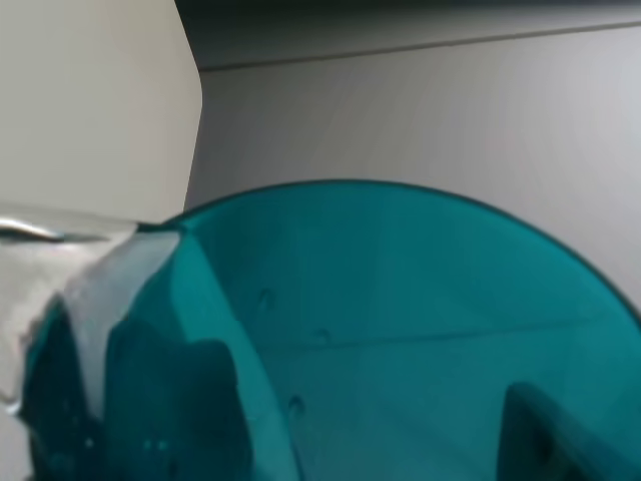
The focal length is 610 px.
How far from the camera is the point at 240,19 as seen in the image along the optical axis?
2.332ft

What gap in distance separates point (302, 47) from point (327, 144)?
12.8 cm

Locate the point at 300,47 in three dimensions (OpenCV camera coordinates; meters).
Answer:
(-0.024, -0.216, 0.682)

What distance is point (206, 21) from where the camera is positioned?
2.359 feet

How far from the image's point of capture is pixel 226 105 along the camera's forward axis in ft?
2.208

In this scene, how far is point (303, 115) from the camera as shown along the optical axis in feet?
2.137

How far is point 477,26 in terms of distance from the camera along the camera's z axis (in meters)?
0.645

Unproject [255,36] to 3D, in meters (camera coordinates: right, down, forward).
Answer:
(-0.076, -0.234, 0.700)

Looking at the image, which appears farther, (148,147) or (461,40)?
(461,40)

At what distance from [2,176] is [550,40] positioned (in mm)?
540

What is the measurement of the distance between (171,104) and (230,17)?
267mm

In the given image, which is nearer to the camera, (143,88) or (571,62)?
(143,88)

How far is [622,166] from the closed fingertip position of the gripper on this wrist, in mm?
536

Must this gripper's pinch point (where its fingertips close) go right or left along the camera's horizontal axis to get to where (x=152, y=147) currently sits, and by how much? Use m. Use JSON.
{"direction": "left", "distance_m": 0.126}

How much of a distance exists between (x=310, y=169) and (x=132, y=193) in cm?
25.0

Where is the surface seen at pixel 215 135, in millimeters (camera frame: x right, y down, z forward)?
(-115, -114, 655)

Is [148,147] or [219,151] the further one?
[219,151]

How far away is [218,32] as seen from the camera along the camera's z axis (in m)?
0.711

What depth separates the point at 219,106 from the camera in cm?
67.3

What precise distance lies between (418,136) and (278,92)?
6.47 inches

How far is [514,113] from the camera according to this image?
23.84 inches

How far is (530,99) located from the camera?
607mm

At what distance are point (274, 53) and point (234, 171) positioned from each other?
6.04 inches

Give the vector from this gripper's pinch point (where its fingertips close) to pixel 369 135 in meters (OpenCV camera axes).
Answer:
(0.045, -0.139, 0.508)
